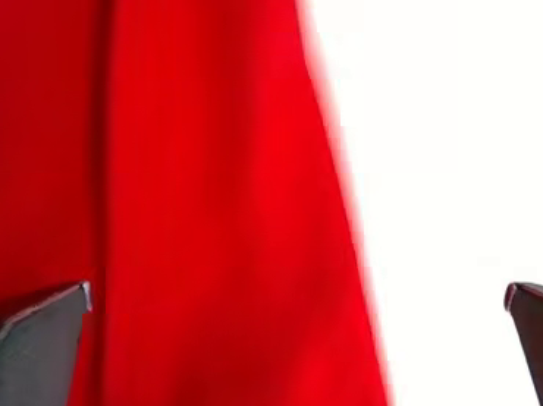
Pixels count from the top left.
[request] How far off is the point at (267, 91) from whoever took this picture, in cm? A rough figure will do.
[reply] Roughly 16cm.
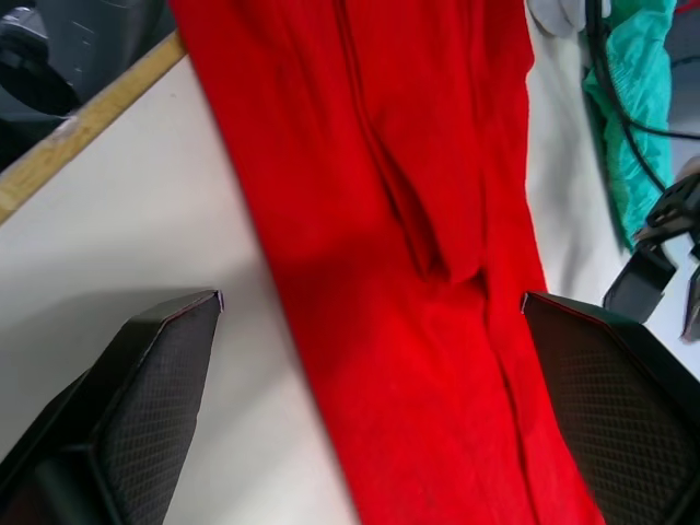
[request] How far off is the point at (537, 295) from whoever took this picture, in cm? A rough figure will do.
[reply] Roughly 10cm.
